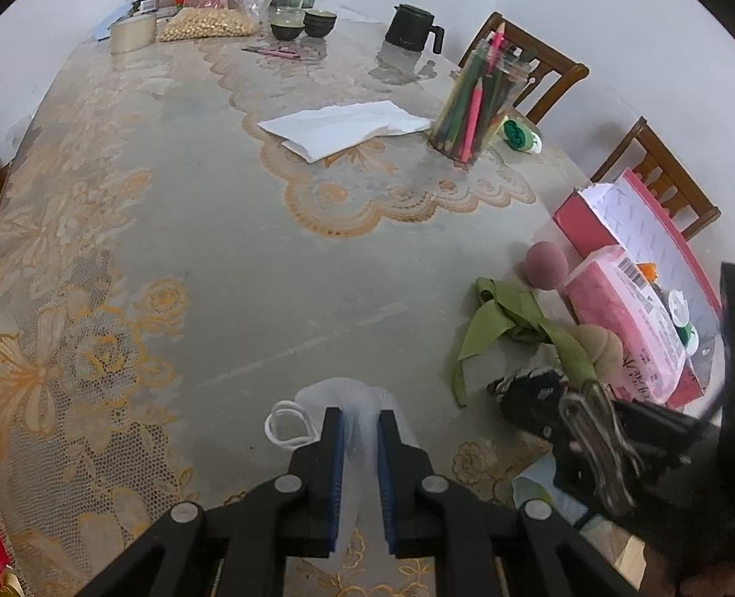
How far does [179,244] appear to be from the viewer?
0.614 ft

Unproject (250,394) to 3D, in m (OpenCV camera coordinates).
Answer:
(-0.058, 0.047, 0.155)

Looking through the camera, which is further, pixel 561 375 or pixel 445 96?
pixel 445 96

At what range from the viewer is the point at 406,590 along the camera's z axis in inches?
4.76

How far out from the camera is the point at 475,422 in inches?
7.20

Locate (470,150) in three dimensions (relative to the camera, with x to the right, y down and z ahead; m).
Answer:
(0.112, -0.162, 0.327)

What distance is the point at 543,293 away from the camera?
0.265 metres

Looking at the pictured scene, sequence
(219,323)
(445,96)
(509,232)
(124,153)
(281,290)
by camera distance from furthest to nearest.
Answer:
(445,96) → (509,232) → (124,153) → (281,290) → (219,323)

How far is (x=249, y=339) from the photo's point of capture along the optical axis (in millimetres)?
170

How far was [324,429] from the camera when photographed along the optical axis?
99 millimetres

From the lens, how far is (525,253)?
28.6 centimetres

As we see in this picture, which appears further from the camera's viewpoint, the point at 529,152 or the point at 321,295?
the point at 529,152

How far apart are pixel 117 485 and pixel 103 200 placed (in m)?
0.200

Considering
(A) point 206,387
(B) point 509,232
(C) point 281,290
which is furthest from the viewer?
(B) point 509,232

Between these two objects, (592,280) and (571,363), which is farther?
(592,280)

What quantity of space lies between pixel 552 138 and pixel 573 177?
2.857ft

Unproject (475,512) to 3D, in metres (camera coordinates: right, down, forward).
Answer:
(0.026, 0.049, 0.063)

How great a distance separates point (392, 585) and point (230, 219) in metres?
0.239

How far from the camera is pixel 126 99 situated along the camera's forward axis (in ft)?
0.867

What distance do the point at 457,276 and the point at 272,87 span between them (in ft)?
1.000

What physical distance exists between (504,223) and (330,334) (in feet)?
0.700

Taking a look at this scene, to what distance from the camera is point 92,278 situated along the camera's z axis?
0.157 m

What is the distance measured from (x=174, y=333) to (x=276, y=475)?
0.302 ft
